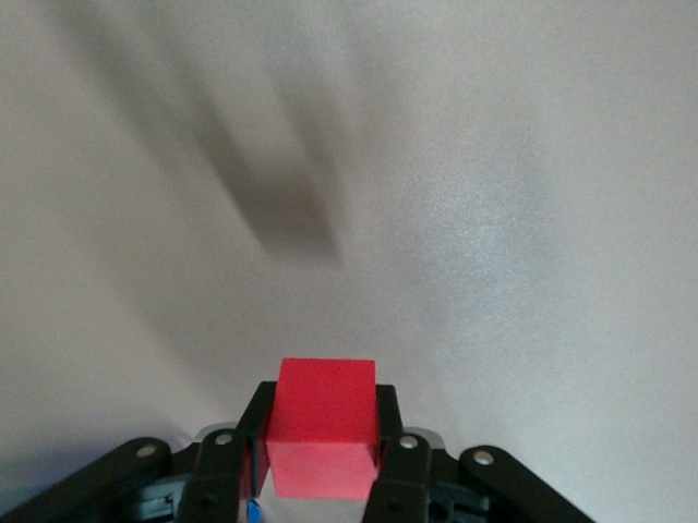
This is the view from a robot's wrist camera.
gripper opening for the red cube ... 0.034 metres
